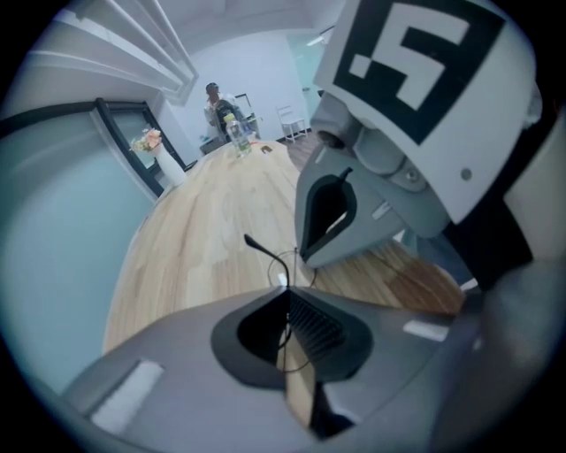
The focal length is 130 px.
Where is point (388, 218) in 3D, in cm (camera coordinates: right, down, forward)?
(6.7, -0.2, 7.2)

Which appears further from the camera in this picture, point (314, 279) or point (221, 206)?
point (221, 206)

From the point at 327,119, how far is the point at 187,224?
1.054ft

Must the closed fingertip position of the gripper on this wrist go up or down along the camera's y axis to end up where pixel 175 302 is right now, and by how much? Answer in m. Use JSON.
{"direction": "down", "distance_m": 0.059}

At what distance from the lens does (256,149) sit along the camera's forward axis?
45.4 centimetres

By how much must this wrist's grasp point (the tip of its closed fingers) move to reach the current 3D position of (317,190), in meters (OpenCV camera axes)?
(0.024, -0.082, 0.008)

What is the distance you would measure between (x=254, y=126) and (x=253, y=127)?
28 mm

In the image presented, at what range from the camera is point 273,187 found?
0.776ft

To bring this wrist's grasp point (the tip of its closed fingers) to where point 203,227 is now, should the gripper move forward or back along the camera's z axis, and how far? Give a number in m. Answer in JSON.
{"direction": "forward", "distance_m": 0.118}

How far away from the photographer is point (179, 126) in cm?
139.5

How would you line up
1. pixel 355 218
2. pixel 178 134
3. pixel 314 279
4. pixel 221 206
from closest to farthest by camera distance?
1. pixel 355 218
2. pixel 314 279
3. pixel 221 206
4. pixel 178 134

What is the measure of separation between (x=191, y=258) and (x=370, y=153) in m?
0.25

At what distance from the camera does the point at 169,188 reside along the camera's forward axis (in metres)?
0.72

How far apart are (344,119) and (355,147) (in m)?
0.02

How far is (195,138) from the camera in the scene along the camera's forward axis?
6.439 feet

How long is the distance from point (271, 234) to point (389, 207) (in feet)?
0.42

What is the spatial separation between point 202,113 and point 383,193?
3369mm

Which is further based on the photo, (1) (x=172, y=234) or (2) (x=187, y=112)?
(2) (x=187, y=112)

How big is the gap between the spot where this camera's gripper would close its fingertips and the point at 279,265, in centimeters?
2.9

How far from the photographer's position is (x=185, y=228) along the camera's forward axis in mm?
255

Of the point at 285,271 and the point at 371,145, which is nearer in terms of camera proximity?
the point at 371,145

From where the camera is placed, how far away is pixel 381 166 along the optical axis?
2.47 inches

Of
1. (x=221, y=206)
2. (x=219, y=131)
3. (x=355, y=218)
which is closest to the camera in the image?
(x=355, y=218)

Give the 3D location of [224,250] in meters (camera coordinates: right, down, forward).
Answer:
(-0.080, 0.040, 0.170)

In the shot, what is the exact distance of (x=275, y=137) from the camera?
287.6cm

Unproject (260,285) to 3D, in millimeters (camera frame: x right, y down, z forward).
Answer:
(-23, 64, 126)

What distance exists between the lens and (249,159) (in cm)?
39.5
